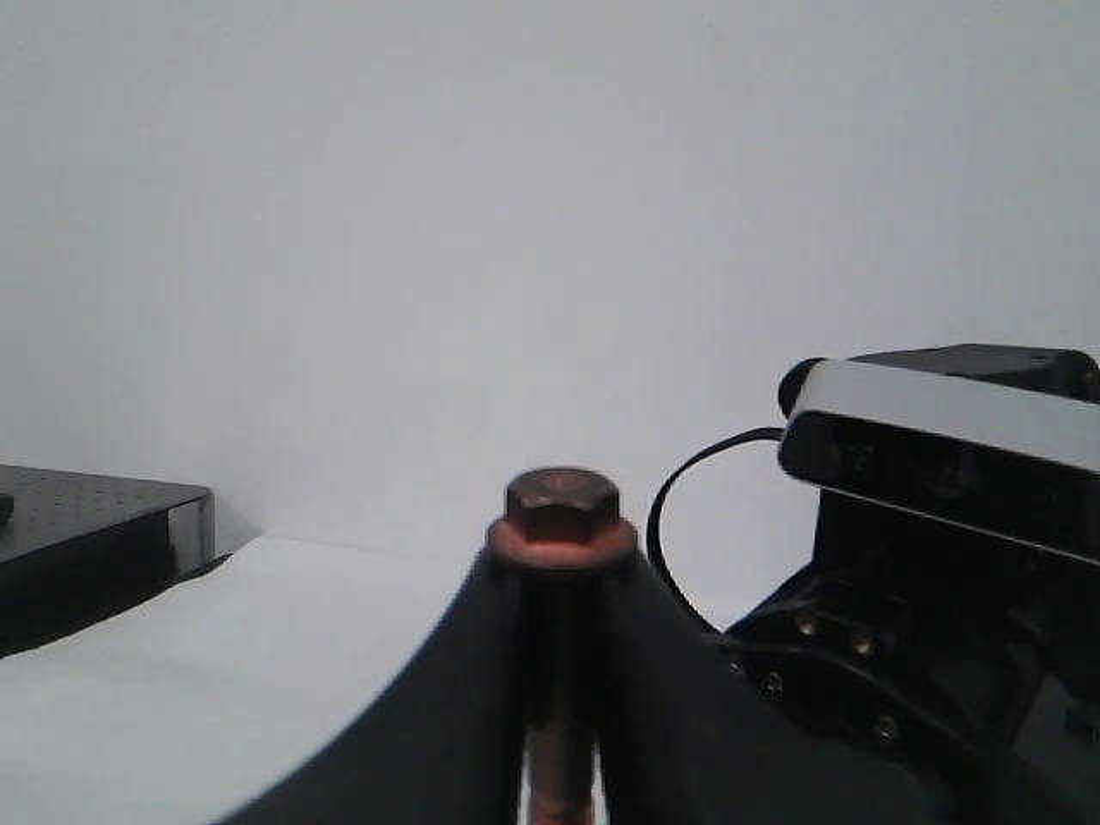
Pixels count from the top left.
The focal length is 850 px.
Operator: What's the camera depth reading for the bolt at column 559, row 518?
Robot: About 10.6 centimetres.
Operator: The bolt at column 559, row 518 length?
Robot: Estimated 1.5 centimetres.
